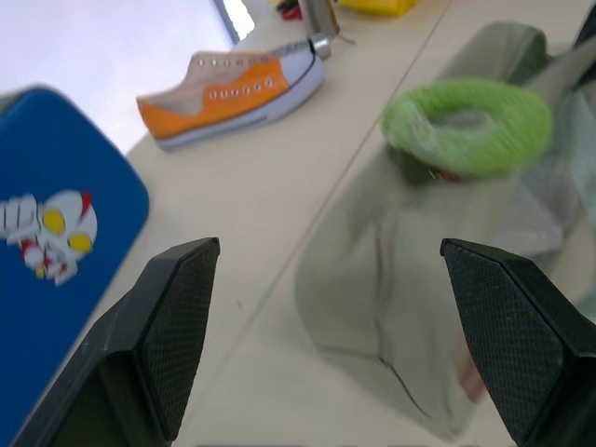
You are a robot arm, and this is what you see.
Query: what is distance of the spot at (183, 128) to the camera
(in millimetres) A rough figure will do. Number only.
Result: 511
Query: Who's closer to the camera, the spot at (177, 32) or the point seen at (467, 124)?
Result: point seen at (467, 124)
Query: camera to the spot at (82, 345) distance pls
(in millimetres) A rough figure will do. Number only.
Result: 59
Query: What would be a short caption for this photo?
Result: Gripper above a cluttered pale tabletop
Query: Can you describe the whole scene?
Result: Two dark gripper fingers reach in over a pale surface with assorted items on it. An orange shoe with a white sole sits near the top, and a blue object with a cartoon skull design is on the left. On the right, a bright green ring-shaped item rests on crumpled grey-green material.
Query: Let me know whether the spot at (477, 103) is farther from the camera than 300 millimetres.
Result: no
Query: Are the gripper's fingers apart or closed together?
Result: The gripper's fingers are apart.
